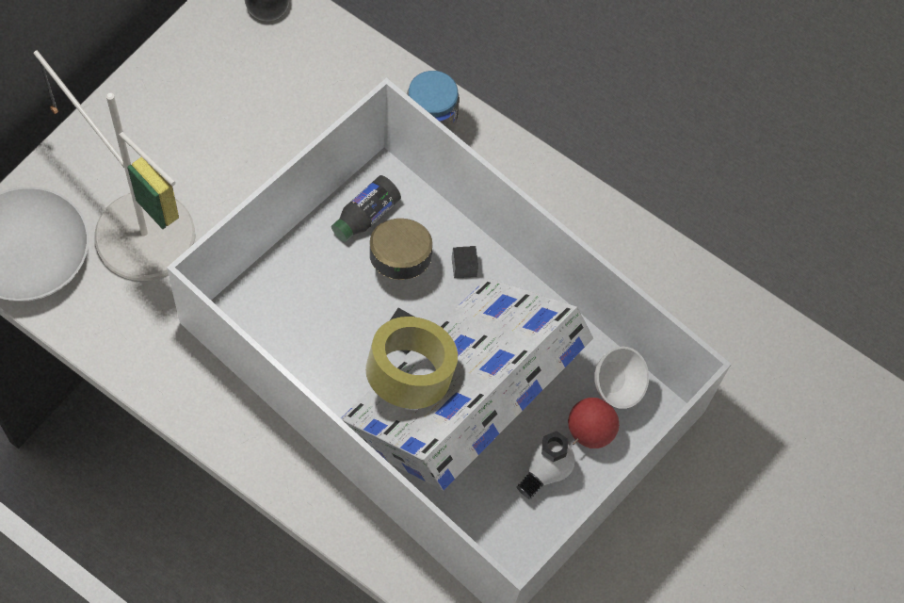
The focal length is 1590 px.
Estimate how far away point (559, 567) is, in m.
2.036
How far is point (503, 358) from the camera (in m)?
2.003
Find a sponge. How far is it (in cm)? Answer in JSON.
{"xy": [153, 193], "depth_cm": 190.8}
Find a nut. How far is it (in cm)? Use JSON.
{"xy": [557, 439], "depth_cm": 204.2}
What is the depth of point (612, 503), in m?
2.009
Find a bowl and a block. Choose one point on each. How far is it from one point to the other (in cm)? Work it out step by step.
Bowl: pixel (621, 377), depth ≈ 211.6 cm
Block: pixel (464, 262), depth ≈ 218.0 cm
Difference in the image plane ≈ 26.0 cm
Depth difference = 218.0 - 211.6 = 6.4 cm
Straight-line distance = √(difference in the image plane² + depth difference²) = √(26.0² + 6.4²) = 26.8 cm
